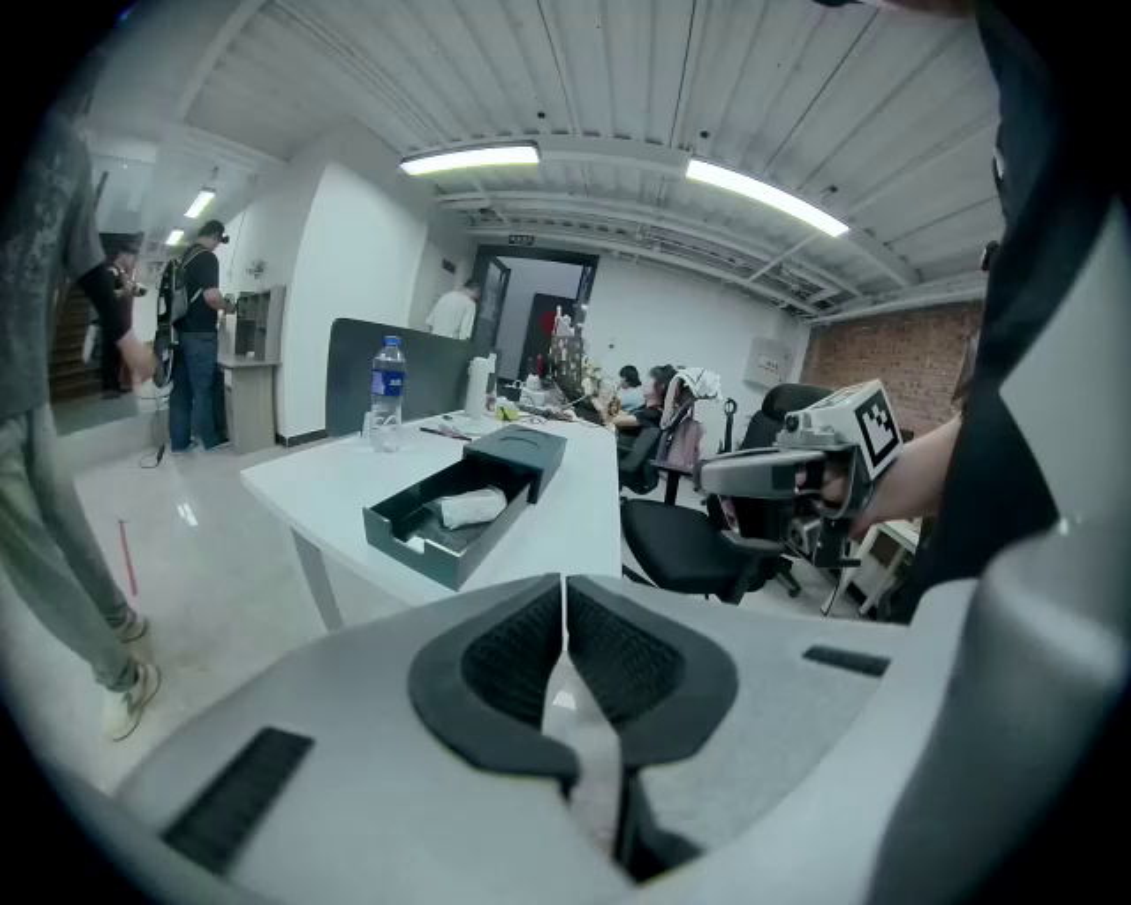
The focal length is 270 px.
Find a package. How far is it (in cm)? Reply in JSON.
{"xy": [472, 506], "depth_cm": 35.0}
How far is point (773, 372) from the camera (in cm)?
317.9
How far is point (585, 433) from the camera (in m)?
1.079
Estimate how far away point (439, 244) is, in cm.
272.9
